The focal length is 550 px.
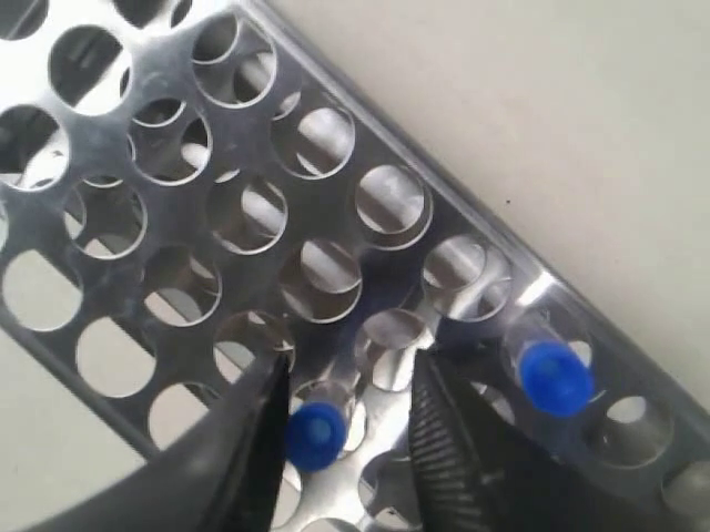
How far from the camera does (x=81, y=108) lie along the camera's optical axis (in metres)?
0.140

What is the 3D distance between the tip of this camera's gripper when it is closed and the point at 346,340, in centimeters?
2.3

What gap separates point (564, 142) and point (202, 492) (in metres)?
0.189

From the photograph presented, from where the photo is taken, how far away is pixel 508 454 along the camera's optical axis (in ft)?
0.255

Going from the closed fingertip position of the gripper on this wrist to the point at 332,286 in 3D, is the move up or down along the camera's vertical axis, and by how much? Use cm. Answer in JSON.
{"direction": "up", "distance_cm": 2.1}

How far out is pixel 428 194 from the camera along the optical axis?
0.439 feet

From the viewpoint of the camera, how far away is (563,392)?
3.88 inches

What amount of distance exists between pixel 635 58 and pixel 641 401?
0.134m

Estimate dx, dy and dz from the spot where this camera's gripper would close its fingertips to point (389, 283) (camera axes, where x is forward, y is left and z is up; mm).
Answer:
(19, -10, 22)

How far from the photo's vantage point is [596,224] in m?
0.214

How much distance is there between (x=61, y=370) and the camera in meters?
0.145

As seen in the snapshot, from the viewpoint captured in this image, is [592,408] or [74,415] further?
[74,415]

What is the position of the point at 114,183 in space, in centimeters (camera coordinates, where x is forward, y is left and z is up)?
(14.4, 6.2, 1.6)

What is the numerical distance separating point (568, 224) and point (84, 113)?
171 millimetres

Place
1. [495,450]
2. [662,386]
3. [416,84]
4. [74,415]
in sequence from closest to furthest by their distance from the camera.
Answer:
[495,450]
[662,386]
[416,84]
[74,415]

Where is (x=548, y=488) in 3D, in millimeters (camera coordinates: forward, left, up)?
(69, -24, -31)

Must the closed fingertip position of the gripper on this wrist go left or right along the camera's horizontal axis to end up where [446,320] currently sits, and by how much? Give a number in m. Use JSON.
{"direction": "right", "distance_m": 0.024}

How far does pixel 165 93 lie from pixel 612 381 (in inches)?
5.13

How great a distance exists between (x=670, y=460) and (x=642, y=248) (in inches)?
3.93

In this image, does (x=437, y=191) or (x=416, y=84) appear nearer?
(x=437, y=191)

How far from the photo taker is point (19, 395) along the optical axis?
0.241 metres

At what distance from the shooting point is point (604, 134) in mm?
210

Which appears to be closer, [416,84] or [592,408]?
[592,408]

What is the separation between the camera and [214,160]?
13.8 cm

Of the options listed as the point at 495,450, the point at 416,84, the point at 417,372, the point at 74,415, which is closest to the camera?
the point at 495,450

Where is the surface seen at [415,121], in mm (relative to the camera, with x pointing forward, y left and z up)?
(216, -25, 48)
